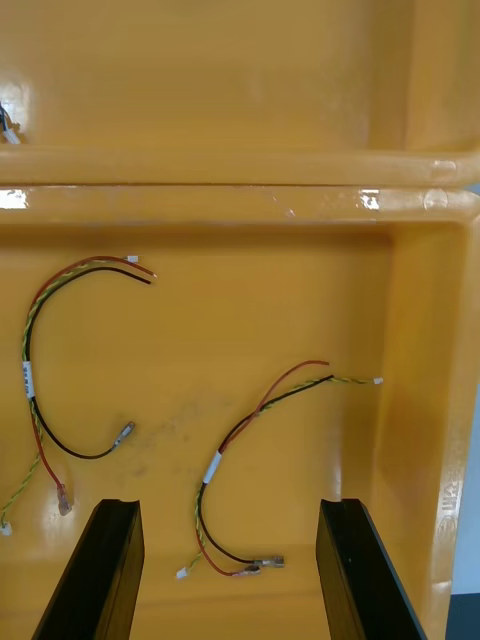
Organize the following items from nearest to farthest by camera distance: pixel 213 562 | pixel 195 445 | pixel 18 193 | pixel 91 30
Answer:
pixel 18 193 < pixel 91 30 < pixel 195 445 < pixel 213 562

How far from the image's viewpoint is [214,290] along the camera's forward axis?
242 millimetres

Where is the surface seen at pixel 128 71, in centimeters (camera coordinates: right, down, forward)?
(-5.6, -13.5, 21.2)

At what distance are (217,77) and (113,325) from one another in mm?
154

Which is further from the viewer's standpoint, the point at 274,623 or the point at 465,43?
the point at 274,623

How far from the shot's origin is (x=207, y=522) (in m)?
0.277

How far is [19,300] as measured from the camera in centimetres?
23.4

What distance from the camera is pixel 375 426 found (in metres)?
0.271

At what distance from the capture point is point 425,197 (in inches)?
6.94

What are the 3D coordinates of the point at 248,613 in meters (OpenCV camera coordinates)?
(0.013, 0.219, 0.291)

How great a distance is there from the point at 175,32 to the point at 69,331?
17.8cm

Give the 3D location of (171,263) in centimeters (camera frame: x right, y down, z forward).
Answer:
(-3.6, -3.4, 23.6)

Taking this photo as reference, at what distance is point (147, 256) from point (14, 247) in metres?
0.076

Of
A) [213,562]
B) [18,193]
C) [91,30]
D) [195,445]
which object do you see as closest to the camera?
[18,193]

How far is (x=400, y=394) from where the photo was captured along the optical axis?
0.245 metres

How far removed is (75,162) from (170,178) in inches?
1.54

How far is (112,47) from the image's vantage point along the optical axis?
0.684 feet

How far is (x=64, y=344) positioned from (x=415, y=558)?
0.815ft

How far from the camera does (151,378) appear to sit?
0.251 metres

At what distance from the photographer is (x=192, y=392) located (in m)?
0.255

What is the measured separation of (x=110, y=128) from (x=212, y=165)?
89 mm

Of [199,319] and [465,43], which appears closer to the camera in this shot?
[465,43]

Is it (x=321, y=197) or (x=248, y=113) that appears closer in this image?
(x=321, y=197)
